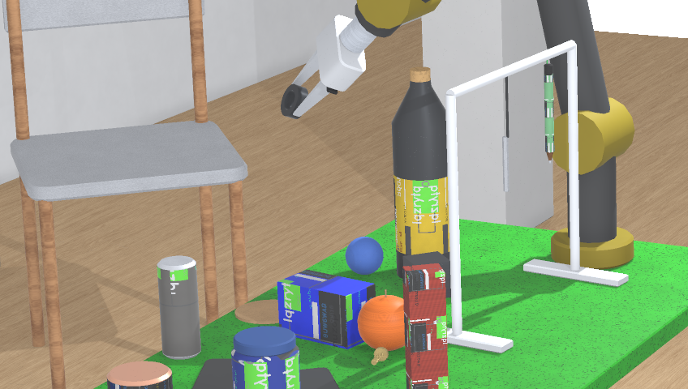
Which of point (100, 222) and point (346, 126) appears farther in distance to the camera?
point (346, 126)

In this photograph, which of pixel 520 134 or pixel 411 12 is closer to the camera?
pixel 411 12

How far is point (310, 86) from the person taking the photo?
25.267 ft

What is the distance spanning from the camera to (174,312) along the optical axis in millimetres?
3495

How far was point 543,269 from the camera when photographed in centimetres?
380.9

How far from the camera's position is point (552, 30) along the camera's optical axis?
148.58 inches

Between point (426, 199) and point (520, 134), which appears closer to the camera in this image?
point (426, 199)

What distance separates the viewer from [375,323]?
348.2 cm

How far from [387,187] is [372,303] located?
3.13 m

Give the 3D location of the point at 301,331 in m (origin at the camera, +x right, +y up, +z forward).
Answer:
(-0.059, -0.189, 3.576)

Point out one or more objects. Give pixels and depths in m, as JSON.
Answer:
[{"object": "coaster", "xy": [259, 312], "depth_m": 3.684}]

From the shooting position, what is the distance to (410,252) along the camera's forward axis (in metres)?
3.80

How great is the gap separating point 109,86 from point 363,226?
115.7 cm

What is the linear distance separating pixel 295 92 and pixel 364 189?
8.358 feet

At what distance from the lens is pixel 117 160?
5.23m

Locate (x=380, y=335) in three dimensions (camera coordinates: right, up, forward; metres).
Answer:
(0.049, -0.190, 3.483)

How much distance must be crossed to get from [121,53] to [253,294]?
1.54m

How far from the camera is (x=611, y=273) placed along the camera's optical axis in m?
3.77
